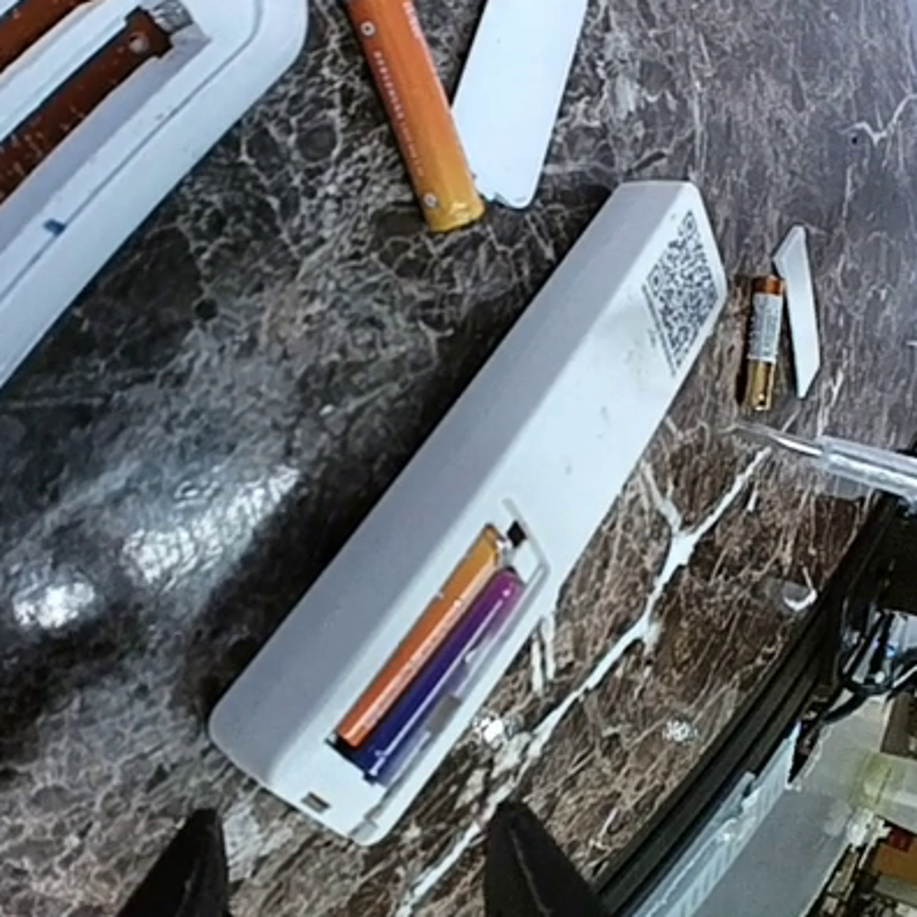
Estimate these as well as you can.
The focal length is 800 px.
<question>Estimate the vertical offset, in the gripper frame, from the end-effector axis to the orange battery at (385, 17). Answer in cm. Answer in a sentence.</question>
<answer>The up/down move of the end effector in its own frame that lines it up with the orange battery at (385, 17) is 10 centimeters up.</answer>
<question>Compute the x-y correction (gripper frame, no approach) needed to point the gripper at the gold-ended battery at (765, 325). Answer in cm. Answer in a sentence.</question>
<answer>Aligning the claw with the gold-ended battery at (765, 325) in the tool frame takes 13 centimeters to the right and 2 centimeters up.</answer>
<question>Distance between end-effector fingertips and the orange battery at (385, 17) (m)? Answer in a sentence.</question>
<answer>From the end effector fingertips to the orange battery at (385, 17) it is 0.12 meters.</answer>
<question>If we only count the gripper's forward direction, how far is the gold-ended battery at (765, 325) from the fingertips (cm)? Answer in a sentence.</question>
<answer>Along where the gripper points, the separation between its tips and the gold-ended battery at (765, 325) is 16 centimeters.</answer>
